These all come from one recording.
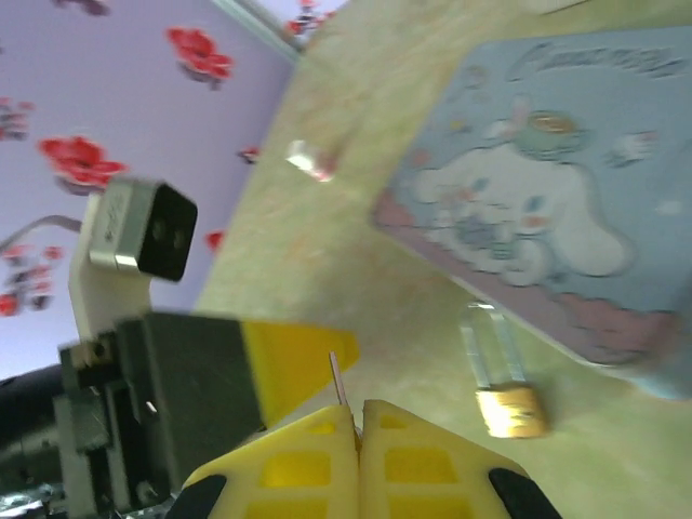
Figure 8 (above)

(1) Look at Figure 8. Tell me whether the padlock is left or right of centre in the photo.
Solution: right
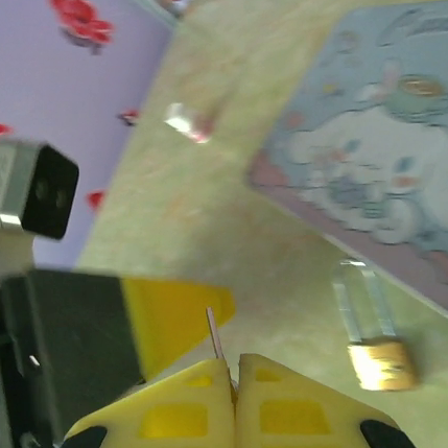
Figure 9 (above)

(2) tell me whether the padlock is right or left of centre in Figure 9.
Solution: right
